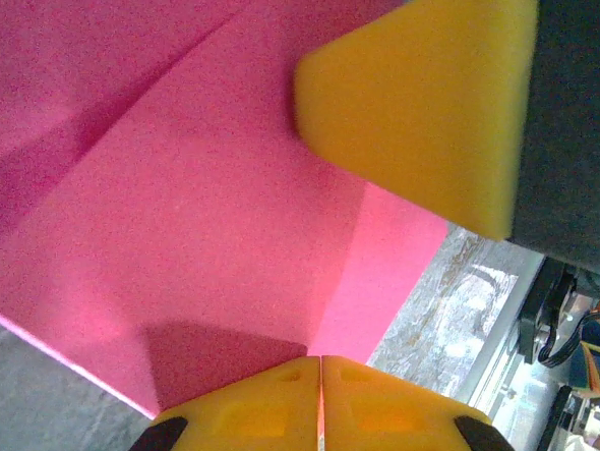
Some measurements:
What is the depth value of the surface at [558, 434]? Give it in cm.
61.3cm
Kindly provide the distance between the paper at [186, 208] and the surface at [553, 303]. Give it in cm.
32.0cm
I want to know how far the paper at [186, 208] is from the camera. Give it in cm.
6.2cm
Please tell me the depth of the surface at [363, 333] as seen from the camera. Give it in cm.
11.1cm
